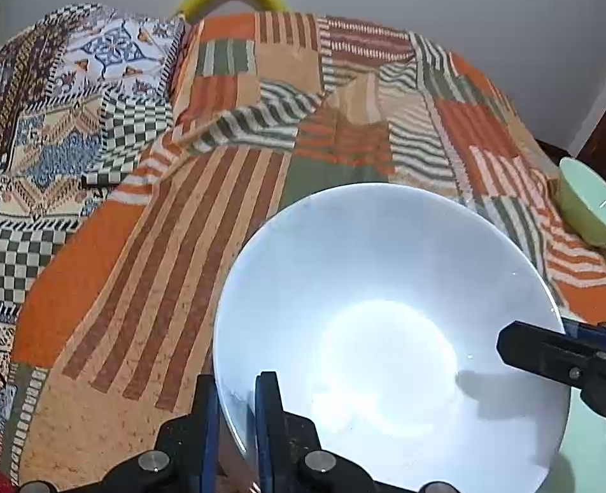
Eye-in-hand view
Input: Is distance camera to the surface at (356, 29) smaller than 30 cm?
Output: no
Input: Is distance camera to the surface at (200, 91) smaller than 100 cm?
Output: yes
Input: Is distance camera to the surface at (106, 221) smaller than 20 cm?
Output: no
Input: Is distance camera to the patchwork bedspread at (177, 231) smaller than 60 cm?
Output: yes
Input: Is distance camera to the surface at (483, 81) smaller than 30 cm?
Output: no
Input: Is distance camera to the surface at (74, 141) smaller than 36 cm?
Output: no
